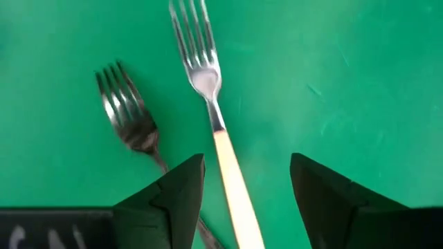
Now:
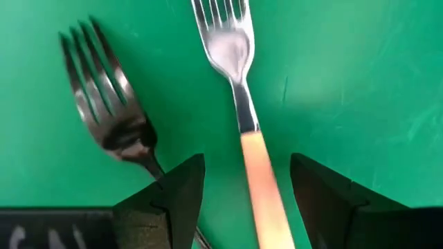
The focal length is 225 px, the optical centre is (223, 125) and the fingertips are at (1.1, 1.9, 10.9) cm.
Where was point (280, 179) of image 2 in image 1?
[244, 170]
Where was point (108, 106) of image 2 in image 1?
[128, 116]
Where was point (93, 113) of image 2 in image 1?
[118, 120]
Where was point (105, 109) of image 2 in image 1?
[126, 117]
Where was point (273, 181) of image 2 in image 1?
[239, 172]
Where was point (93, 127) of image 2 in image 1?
[118, 129]
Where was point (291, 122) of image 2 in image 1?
[247, 125]
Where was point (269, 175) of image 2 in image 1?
[235, 166]
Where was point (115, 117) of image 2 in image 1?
[133, 122]
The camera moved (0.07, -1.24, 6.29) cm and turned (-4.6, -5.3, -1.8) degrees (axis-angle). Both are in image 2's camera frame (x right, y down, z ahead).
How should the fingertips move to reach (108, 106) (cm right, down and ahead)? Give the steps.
Same point in image 1: (128, 116)
Lens distortion: small
With the camera's turn undone = (128, 116) rotated by (4.6, 5.3, 1.8) degrees = (152, 96)
Shift in x = 152 − 108 = 44 px
Pixels from centre = 152 − 223 = -71 px
Depth = (focal length × move right − pixels from centre × move ahead) ÷ shift = (225 × 0.07 − (-71) × 6.29) ÷ 44 = (15.75 − (-446.59)) ÷ 44 = 462.34 ÷ 44 = 10.5 cm
Right of the camera = (x − centre x) × depth ÷ focal length = (108 − 223) × 10.5 ÷ 225 = -5.4 cm
Down from the camera = (y − centre y) × depth ÷ focal length = (106 − 125) × 10.5 ÷ 225 = -0.9 cm
Offset = (right, down, depth) − fingertips = (-5.4, -0.9, 10.5) − (1.1, 1.9, 10.9) = (-6.5, -2.8, -0.4) cm
If I closed now, would that point be between the fingertips? no
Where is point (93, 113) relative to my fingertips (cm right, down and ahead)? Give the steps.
Same point in image 1: (118, 120)
Lens distortion: small
With the camera's turn undone = (118, 120) rotated by (4.6, 5.3, 1.8) degrees = (142, 99)
Shift in x = 142 − 93 = 49 px
Pixels from centre = 142 − 223 = -81 px
Depth = (focal length × move right − pixels from centre × move ahead) ÷ shift = (225 × 0.07 − (-81) × 6.29) ÷ 49 = (15.75 − (-509.49)) ÷ 49 = 525.24 ÷ 49 = 10.7 cm
Right of the camera = (x − centre x) × depth ÷ focal length = (93 − 223) × 10.7 ÷ 225 = -6.2 cm
Down from the camera = (y − centre y) × depth ÷ focal length = (113 − 125) × 10.7 ÷ 225 = -0.6 cm
Offset = (right, down, depth) − fingertips = (-6.2, -0.6, 10.7) − (1.1, 1.9, 10.9) = (-7.3, -2.5, -0.2) cm
If I closed now, would that point be between the fingertips? no
